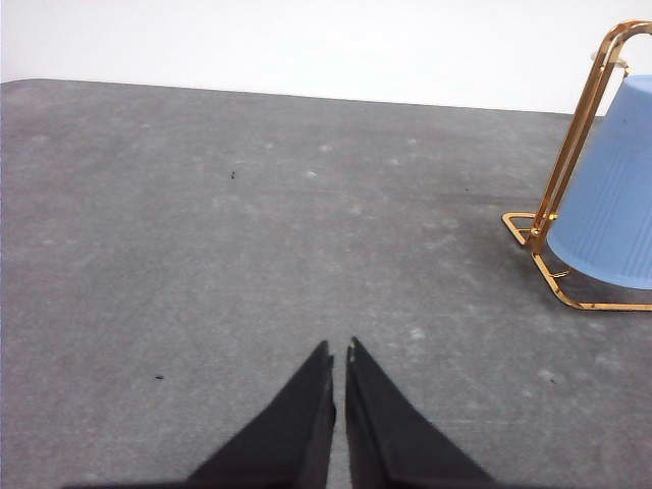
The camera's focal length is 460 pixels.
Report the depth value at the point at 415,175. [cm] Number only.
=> 48.9
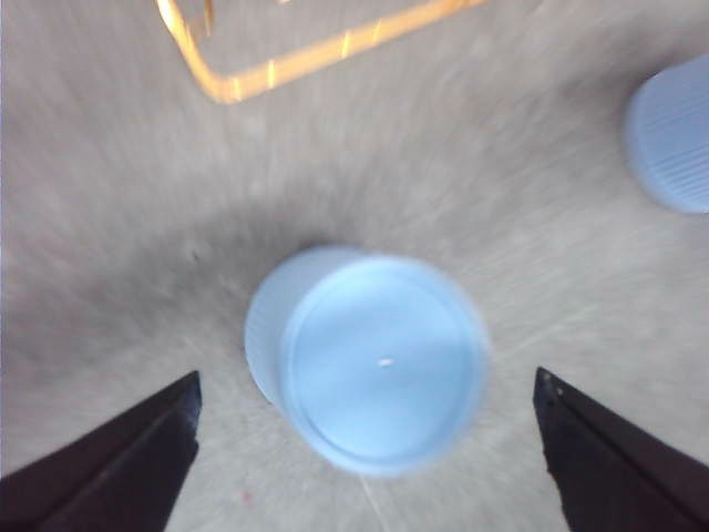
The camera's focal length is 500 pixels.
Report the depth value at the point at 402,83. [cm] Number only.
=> 25.9
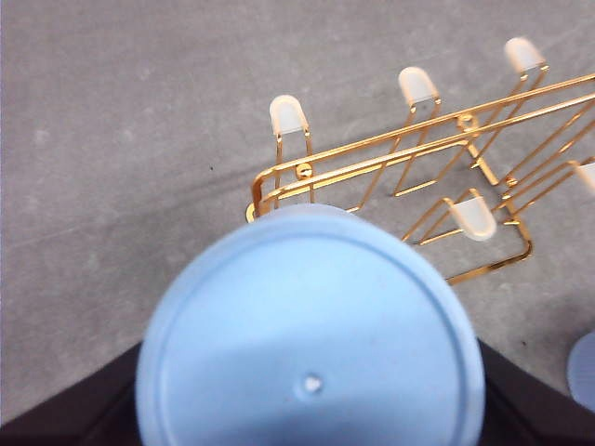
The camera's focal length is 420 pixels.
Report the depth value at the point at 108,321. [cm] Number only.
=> 34.4
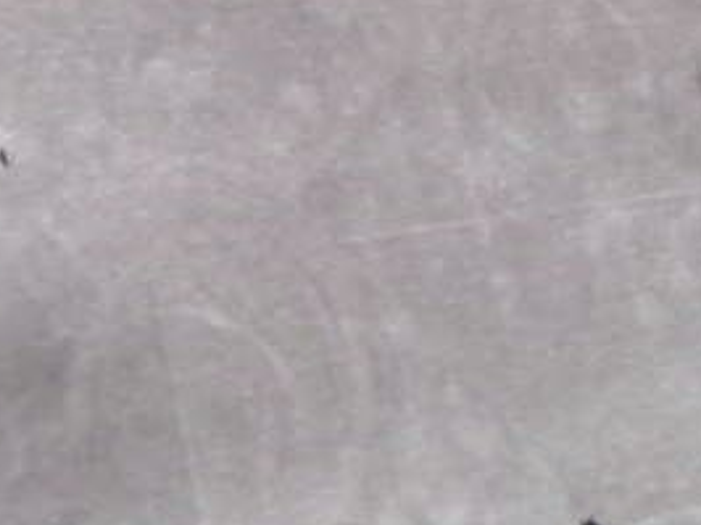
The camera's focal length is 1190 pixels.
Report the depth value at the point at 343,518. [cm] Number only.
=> 26.3
